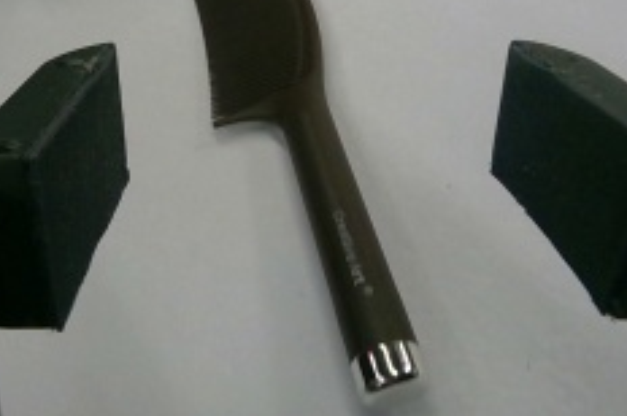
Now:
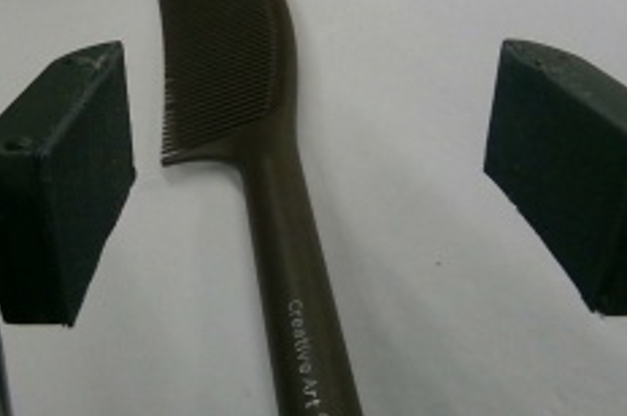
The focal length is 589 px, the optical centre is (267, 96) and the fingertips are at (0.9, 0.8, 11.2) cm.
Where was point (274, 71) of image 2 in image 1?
[302, 48]
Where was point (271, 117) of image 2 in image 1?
[303, 81]
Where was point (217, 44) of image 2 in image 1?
[250, 29]
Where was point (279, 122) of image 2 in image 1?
[312, 83]
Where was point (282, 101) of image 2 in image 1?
[312, 69]
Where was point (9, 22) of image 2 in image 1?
[60, 25]
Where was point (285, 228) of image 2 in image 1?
[327, 174]
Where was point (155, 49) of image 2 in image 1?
[195, 38]
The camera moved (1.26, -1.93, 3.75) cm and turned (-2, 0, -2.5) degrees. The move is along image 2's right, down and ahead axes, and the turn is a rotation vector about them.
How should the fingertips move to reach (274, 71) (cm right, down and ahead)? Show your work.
Same point in image 1: (302, 48)
Lens distortion: small
Without the rotation = (302, 48) rotated by (2, 0, 2.5) degrees = (305, 29)
Shift in y = 29 - 71 = -42 px
Pixels from centre = 29 - 96 = -67 px
Depth = (focal length * move down - pixels from centre * move ahead) / shift = (589 * (-1.93) - (-67) * 3.75) / (-42) = (-1136.77 - (-251.25)) / (-42) = -885.52 / (-42) = 21.1 cm
Right of the camera = (x - centre x) * depth / focal length = (274 - 267) * 21.1 / 589 = 0.3 cm
Down from the camera = (y - centre y) * depth / focal length = (71 - 96) * 21.1 / 589 = -0.9 cm
Offset = (right, down, depth) - fingertips = (0.3, -0.9, 21.1) - (0.9, 0.8, 11.2) = (-0.6, -1.7, 9.9) cm
Between the fingers? no
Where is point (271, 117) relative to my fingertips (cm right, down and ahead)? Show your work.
Same point in image 1: (303, 81)
Lens distortion: small
Without the rotation = (303, 81) rotated by (2, 0, 2.5) degrees = (304, 62)
Shift in y = 62 - 117 = -55 px
Pixels from centre = 62 - 96 = -34 px
Depth = (focal length * move down - pixels from centre * move ahead) / shift = (589 * (-1.93) - (-34) * 3.75) / (-55) = (-1136.77 - (-127.5)) / (-55) = -1009.27 / (-55) = 18.4 cm
Right of the camera = (x - centre x) * depth / focal length = (271 - 267) * 18.4 / 589 = 0.1 cm
Down from the camera = (y - centre y) * depth / focal length = (117 - 96) * 18.4 / 589 = 0.7 cm
Offset = (right, down, depth) - fingertips = (0.1, 0.7, 18.4) - (0.9, 0.8, 11.2) = (-0.8, -0.1, 7.2) cm
Between the fingers? no
